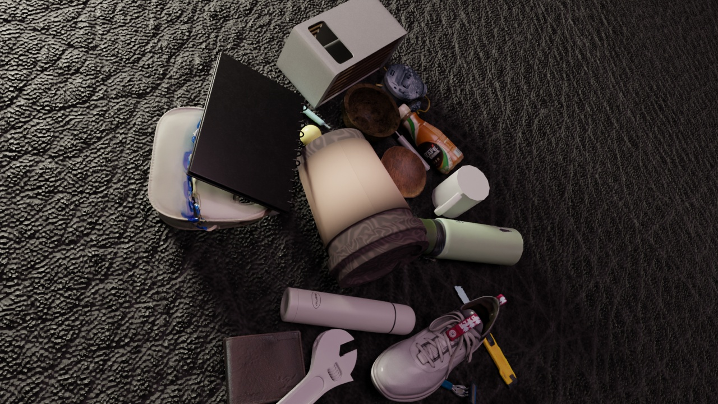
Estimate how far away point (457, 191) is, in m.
0.97
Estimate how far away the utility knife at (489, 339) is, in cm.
95.4
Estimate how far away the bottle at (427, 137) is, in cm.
106.1
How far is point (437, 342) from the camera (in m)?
0.78
